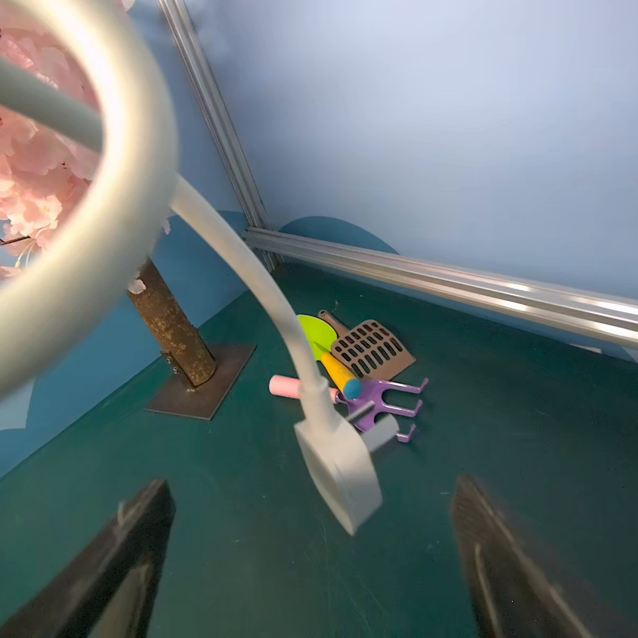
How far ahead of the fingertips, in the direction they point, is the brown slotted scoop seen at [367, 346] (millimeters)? 367 mm.
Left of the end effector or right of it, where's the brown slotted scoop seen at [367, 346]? Right.
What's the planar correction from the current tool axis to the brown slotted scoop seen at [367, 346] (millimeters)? 83 mm right; 196 mm down.
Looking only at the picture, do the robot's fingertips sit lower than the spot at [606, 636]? No.
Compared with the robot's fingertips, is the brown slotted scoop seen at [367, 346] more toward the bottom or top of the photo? Top.
